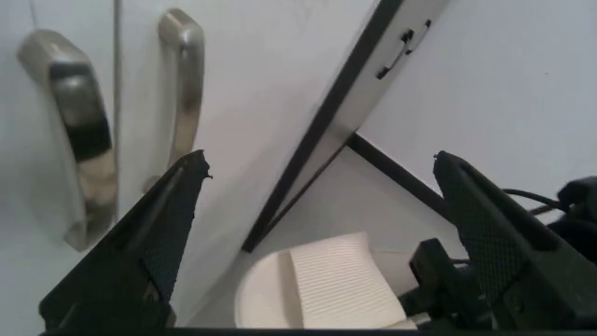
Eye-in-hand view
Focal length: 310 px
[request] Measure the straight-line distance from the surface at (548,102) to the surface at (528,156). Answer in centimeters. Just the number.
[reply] 19.4
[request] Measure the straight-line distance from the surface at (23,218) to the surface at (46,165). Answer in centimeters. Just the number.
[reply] 2.9
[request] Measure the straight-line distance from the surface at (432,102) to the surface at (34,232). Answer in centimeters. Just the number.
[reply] 116.2
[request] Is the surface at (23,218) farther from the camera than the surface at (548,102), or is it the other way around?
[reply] surface at (548,102)
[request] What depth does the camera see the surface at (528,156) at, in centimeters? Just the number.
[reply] 107.0
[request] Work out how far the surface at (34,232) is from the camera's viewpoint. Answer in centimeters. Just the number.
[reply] 15.0
